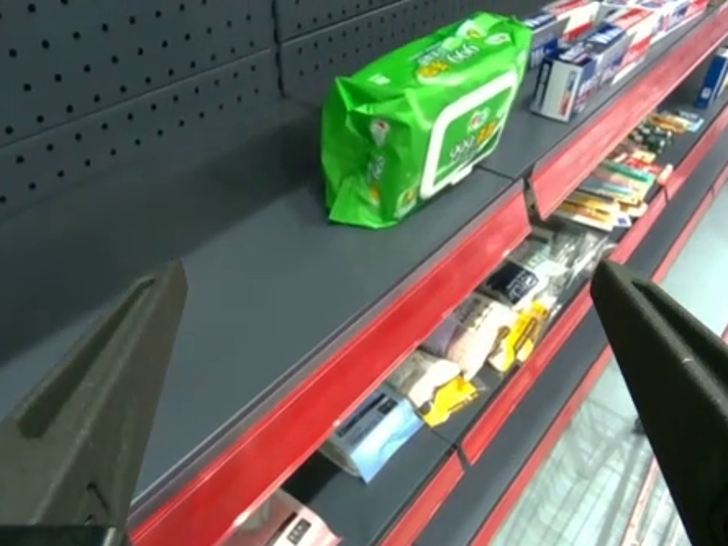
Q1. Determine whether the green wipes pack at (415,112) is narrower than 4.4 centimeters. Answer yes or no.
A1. no

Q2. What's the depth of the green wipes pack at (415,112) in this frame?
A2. 349 millimeters

